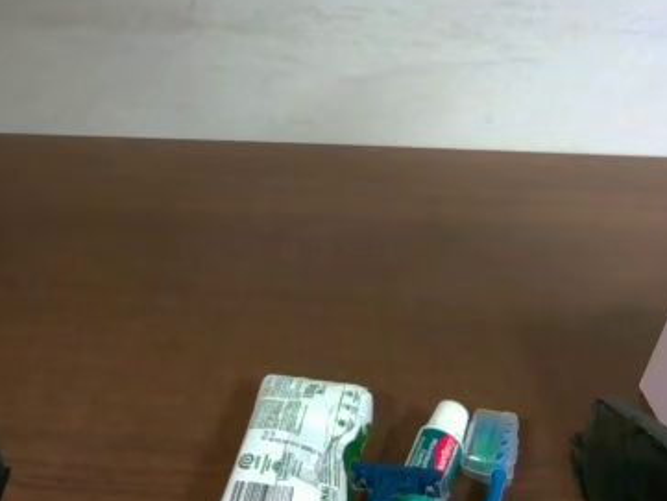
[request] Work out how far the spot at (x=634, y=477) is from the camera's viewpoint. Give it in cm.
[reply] 8.4 cm
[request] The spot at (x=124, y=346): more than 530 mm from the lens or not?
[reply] no
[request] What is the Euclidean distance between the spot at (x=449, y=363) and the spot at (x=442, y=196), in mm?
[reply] 212 mm
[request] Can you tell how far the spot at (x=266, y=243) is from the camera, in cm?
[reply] 46.1 cm
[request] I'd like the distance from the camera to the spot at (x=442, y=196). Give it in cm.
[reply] 53.7 cm
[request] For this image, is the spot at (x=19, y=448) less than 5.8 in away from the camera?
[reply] no
